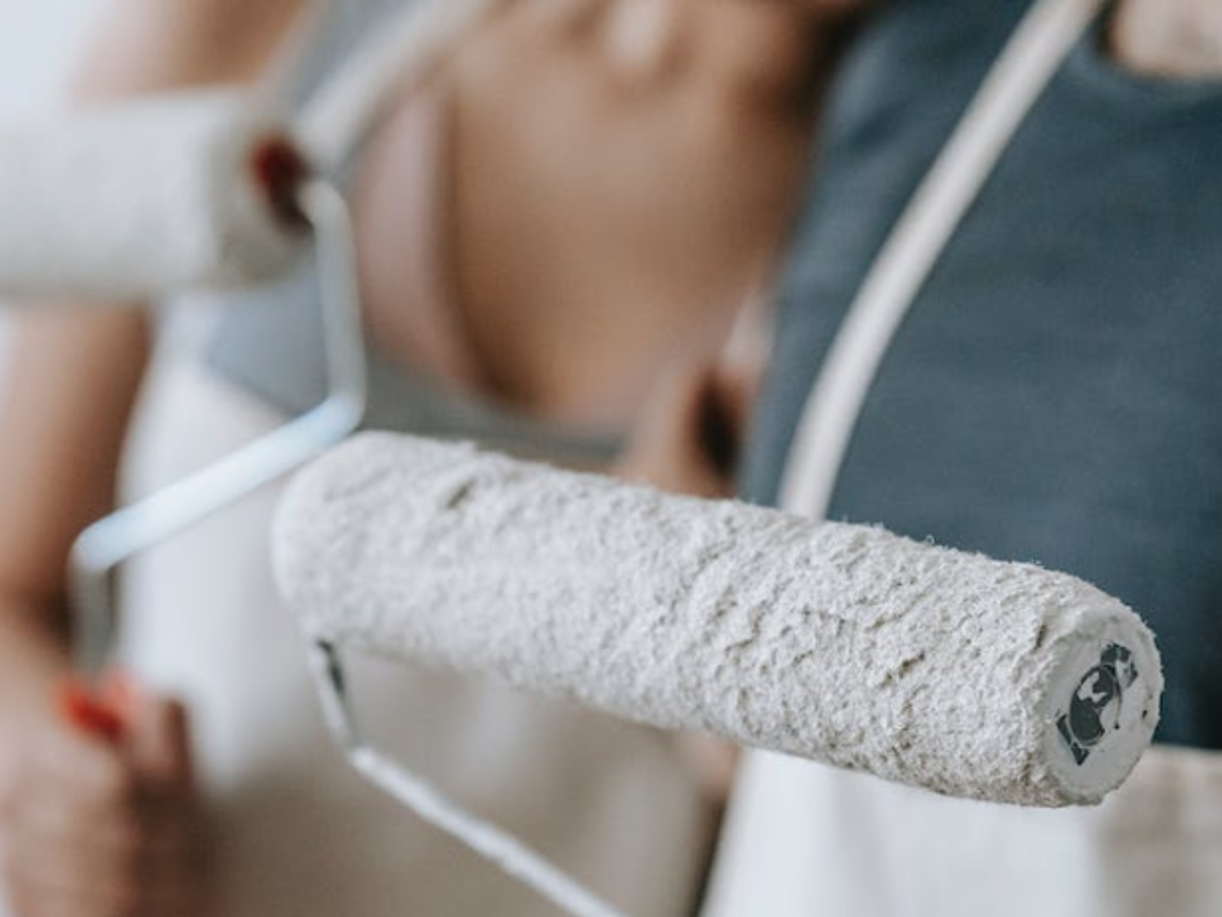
- The white roller sleeve near (x=727, y=616) or the blurred paint roller near (x=62, y=253): which one is farther away from the camera?
- the blurred paint roller
- I'm trying to figure out if the surface at (x=483, y=290) or the surface at (x=1050, y=76) is closer to the camera. Which?
- The surface at (x=1050, y=76) sits closer.
- Which is closer to the camera if you compare the surface at (x=653, y=530) and the surface at (x=536, y=86)?
- Looks like the surface at (x=653, y=530).
- Please determine how far apart the white roller sleeve near (x=727, y=616) and the blurred paint roller near (x=62, y=253) are. [centimetres]
- Somewhere around 36.7 cm.
